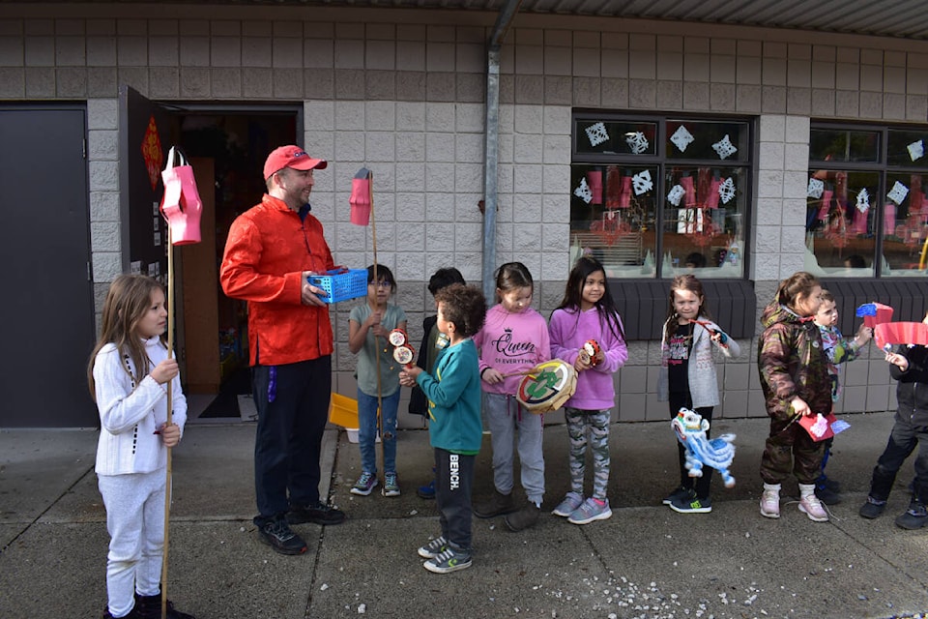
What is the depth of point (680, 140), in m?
6.414
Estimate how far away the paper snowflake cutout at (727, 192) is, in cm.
657.0
